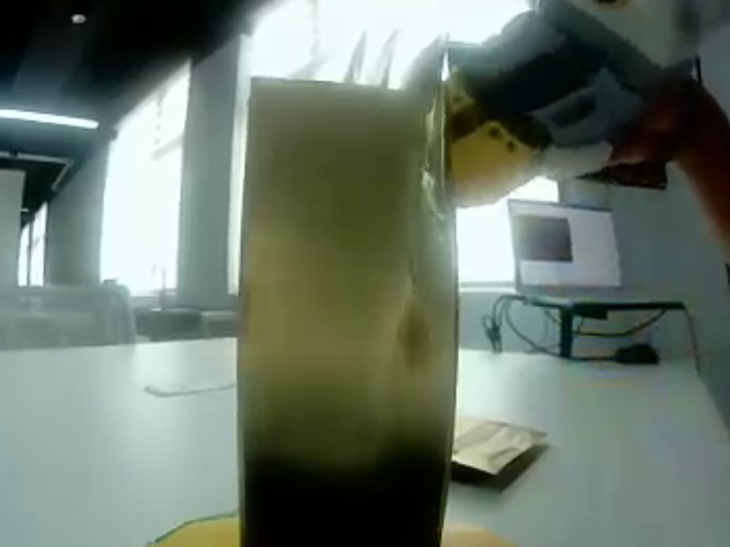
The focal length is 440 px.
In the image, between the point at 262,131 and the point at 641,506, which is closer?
the point at 262,131

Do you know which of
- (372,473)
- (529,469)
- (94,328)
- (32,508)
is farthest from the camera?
(94,328)

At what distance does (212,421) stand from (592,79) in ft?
1.56

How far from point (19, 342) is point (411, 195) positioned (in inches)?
47.63

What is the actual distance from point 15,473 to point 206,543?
28.3 cm

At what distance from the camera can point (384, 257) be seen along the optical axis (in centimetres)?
7.1

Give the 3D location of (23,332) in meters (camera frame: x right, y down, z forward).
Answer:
(-0.882, 0.123, 0.885)

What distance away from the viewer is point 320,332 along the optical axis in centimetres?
6.8

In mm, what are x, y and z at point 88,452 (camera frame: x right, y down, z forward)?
(-243, 152, 307)

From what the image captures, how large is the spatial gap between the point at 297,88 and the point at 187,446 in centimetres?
37.1

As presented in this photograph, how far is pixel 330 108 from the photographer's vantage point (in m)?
0.07

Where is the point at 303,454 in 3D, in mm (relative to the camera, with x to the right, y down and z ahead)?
(-10, 29, 66)

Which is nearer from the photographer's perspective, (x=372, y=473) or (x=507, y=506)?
(x=372, y=473)

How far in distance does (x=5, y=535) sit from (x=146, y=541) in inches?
3.35

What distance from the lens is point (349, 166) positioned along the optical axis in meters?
0.07

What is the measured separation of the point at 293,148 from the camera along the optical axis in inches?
2.87

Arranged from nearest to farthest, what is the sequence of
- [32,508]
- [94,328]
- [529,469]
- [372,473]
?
[372,473] → [32,508] → [529,469] → [94,328]

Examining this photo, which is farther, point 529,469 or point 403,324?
point 529,469

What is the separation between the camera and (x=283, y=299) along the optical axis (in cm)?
6.9

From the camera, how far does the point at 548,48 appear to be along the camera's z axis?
0.578 feet

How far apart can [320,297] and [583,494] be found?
27.7 centimetres

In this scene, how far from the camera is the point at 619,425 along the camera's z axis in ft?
1.34

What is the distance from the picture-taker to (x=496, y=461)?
28.3cm
